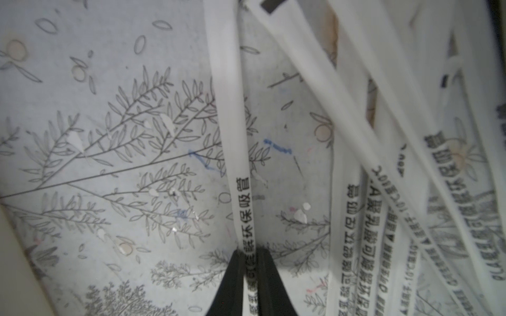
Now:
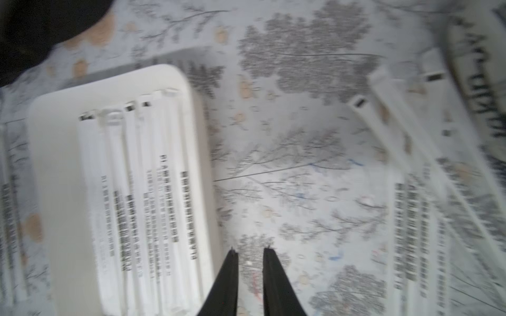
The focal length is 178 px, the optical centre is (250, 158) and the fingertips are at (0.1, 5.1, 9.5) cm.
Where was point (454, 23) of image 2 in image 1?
out of view
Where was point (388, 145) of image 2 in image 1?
[334, 109]
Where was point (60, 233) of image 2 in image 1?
out of view
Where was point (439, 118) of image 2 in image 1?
[441, 49]
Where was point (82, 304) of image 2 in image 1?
out of view
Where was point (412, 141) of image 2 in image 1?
[378, 97]
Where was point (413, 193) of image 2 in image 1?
[373, 201]
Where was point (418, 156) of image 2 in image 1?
[388, 130]
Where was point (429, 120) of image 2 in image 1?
[421, 52]
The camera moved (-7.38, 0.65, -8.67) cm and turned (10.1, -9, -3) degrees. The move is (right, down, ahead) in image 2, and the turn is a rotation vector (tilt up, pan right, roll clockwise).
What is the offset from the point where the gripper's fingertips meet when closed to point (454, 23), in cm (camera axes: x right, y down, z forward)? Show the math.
In image 1: out of view, so can't triangulate
Depth by eye ≈ 13.0 cm
Right of the camera ≈ 15.0 cm
Down from the camera ≈ -9.2 cm
From the fingertips = (right, down, depth) - fingertips = (15.0, -9.2, 13.0) - (0.1, 5.1, 9.5) = (14.9, -14.3, 3.5) cm
Between the fingers? no
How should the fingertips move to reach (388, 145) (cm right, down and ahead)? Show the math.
In image 1: (334, 109)
Lens distortion: small
Corrected for the turn = (334, 109) rotated by (-10.1, 9, 3) degrees = (370, 144)
Disparity in x = 370 - 388 = -18 px
Pixels from centre = 370 - 250 = 120 px
Depth = (focal length * move right - pixels from centre * move ahead) / disparity = (178 * (-7.38) - 120 * (-8.67)) / (-18) = (-1313.64 - (-1040.4)) / (-18) = -273.24 / (-18) = 15.2 cm
Right of the camera = (x - centre x) * depth / focal length = (388 - 250) * 15.2 / 178 = 11.8 cm
Down from the camera = (y - centre y) * depth / focal length = (145 - 158) * 15.2 / 178 = -1.1 cm
From the fingertips = (right, down, depth) - fingertips = (11.8, -1.1, 15.2) - (0.1, 5.1, 9.5) = (11.7, -6.2, 5.7) cm
Between the fingers? no
